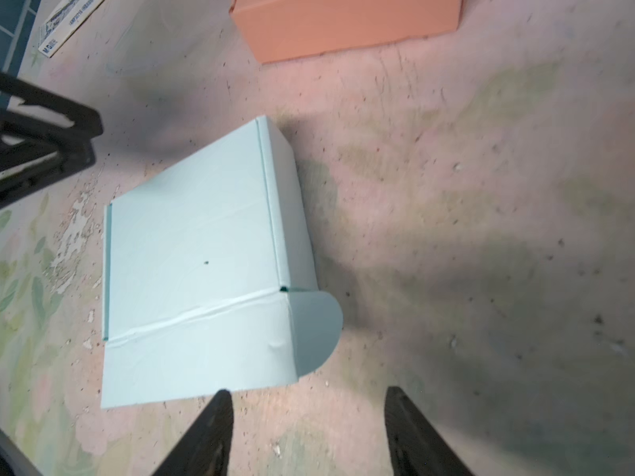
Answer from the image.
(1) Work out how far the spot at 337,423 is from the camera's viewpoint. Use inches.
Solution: about 6.0 inches
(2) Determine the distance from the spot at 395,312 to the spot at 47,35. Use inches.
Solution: about 24.0 inches
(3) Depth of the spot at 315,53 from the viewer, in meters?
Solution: about 0.207 meters
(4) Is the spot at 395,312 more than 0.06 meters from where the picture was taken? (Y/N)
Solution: Y
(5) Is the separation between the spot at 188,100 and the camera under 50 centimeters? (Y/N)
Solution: Y
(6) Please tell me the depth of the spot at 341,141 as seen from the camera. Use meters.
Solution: about 0.188 meters
